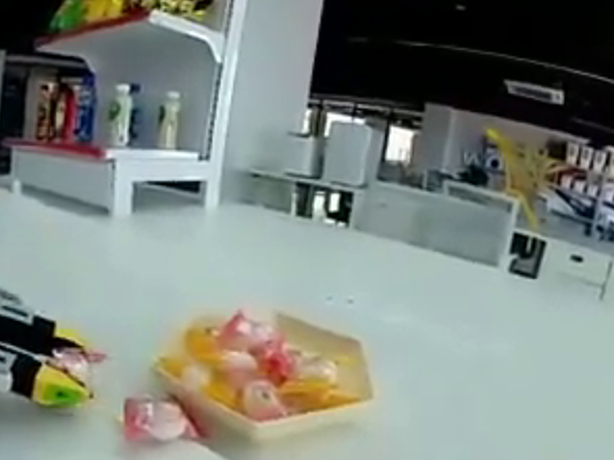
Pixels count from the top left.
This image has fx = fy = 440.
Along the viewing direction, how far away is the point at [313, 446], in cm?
32.3 centimetres
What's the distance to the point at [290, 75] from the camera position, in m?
3.406 metres
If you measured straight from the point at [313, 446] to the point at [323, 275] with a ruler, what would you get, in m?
0.481 metres
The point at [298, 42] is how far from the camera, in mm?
3428 millimetres
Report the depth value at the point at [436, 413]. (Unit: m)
0.392 metres
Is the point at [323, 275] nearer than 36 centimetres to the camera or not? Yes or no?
No
